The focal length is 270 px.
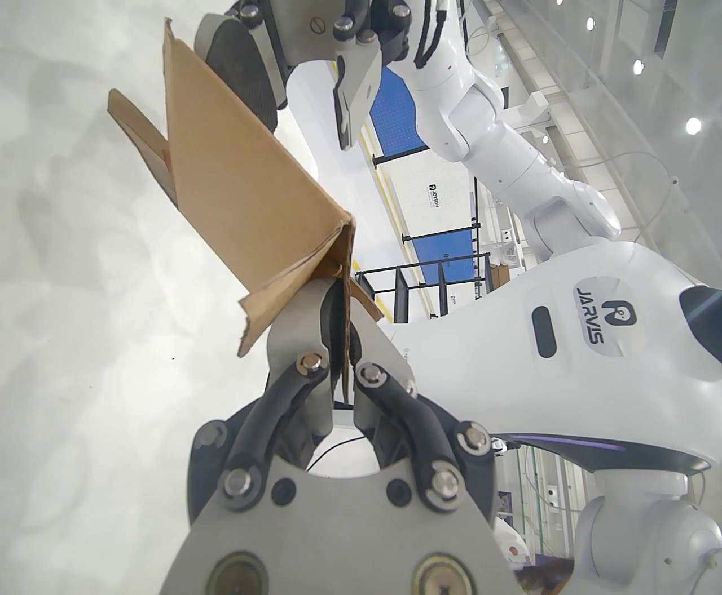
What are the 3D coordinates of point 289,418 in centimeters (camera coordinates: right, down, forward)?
(-1.6, 3.3, 7.5)

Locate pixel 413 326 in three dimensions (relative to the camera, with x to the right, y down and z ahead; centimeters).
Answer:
(13.6, 4.9, 54.0)

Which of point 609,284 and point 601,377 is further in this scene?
point 609,284

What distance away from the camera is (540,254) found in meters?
0.478

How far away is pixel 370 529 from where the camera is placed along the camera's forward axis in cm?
5.1

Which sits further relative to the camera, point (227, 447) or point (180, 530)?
point (180, 530)

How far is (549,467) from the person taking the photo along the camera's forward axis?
12.791 ft

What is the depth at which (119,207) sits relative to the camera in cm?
25.6

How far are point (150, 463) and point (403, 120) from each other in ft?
10.963

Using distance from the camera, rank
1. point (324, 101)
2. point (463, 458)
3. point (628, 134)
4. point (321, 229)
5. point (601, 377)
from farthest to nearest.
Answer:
point (628, 134) > point (324, 101) > point (601, 377) > point (321, 229) > point (463, 458)

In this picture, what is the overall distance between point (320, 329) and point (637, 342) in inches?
14.12

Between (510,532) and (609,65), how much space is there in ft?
19.734

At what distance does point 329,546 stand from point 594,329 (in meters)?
0.369

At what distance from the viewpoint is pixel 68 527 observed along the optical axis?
0.187 m

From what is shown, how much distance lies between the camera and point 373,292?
8.388 ft

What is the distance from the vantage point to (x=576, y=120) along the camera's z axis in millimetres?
4127

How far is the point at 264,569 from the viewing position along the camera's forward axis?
4.6 centimetres

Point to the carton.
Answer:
[237,186]
